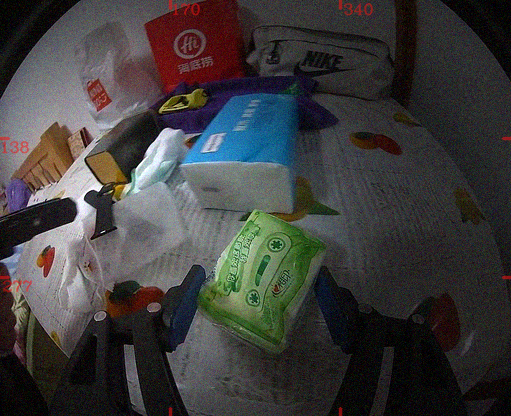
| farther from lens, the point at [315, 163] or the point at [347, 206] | the point at [315, 163] |
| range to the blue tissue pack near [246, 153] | 0.139 m |
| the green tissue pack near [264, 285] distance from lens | 0.098 m |
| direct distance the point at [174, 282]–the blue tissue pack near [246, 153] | 0.115 m |
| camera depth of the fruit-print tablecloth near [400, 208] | 0.160 m |
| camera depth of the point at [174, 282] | 0.142 m |
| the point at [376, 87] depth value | 0.328 m |
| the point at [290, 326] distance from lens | 0.090 m |
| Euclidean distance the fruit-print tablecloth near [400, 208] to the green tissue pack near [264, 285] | 0.157 m |
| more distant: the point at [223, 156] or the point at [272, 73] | the point at [272, 73] |
